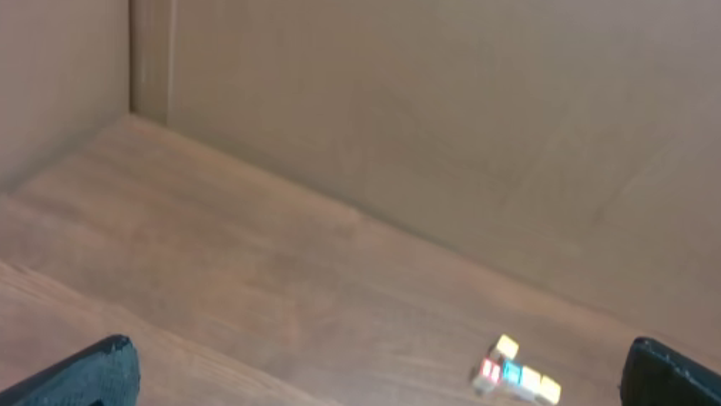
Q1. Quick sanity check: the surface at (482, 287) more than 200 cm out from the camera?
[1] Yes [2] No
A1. 2

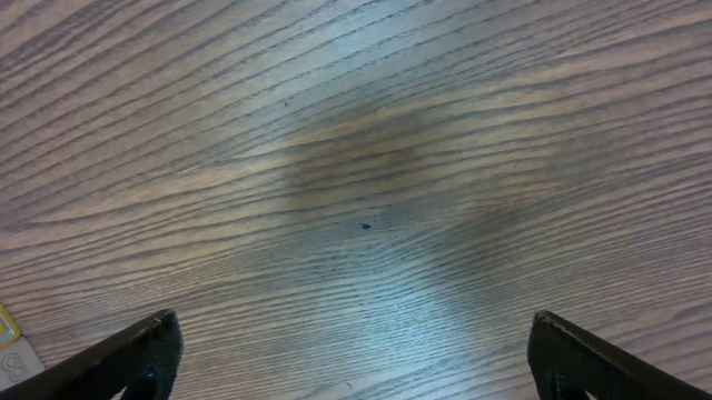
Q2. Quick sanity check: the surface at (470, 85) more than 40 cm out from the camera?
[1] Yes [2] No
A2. 2

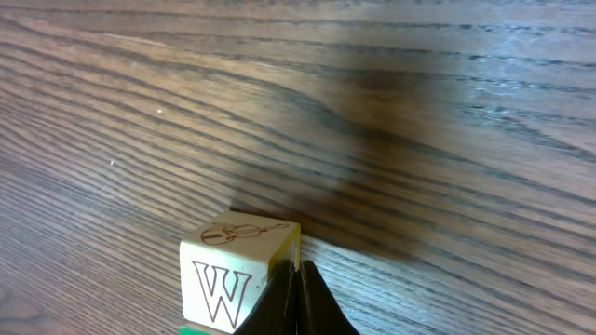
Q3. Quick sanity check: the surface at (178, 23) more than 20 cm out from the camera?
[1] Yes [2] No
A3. 2

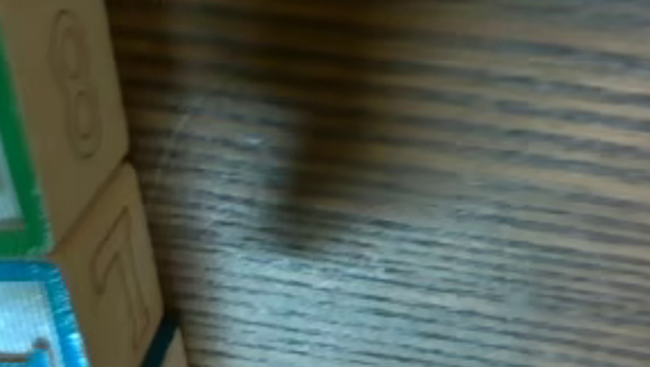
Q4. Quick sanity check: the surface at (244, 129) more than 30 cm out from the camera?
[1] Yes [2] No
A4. 2

